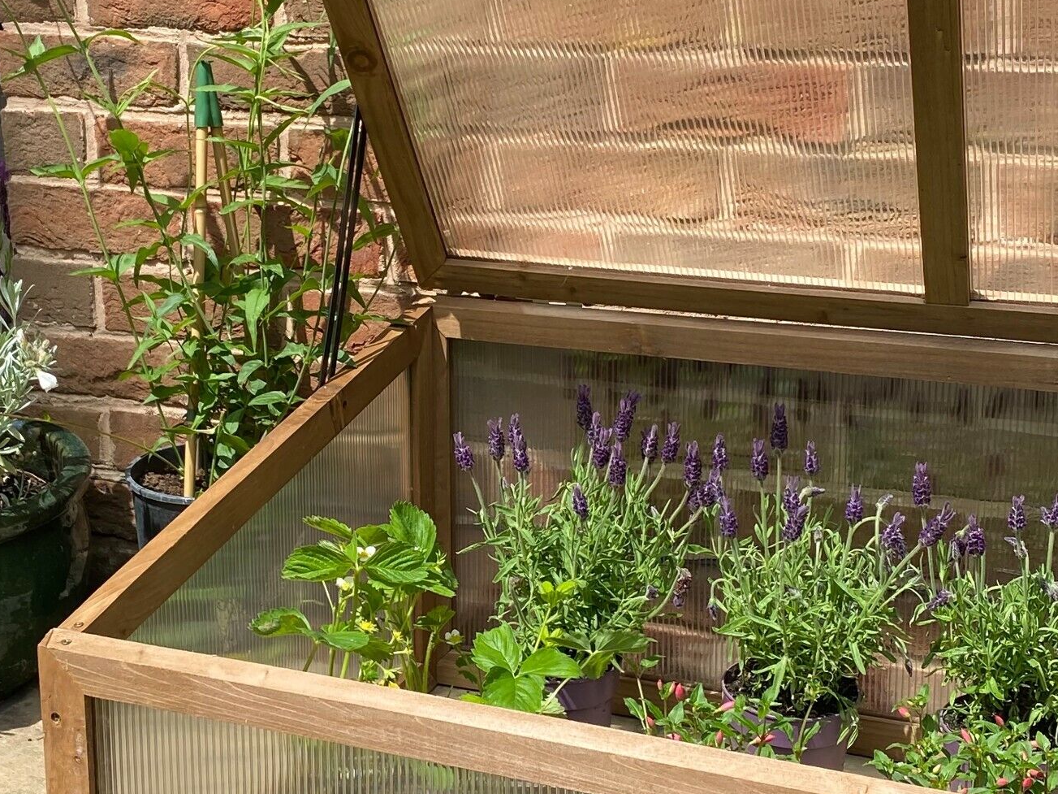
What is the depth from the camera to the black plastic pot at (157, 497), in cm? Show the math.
Edge pixels: (140, 456), (156, 535)
True size parallel to the image plane ≈ 15.3 cm
Size in pixels = sqrt((156 - 140)^2 + (535 - 456)^2) = 81 px
Focal length ≈ 1650 px
Depth = focal length * true size / size in pixels = 1650 * 15.3 / 81 = 311.7 cm
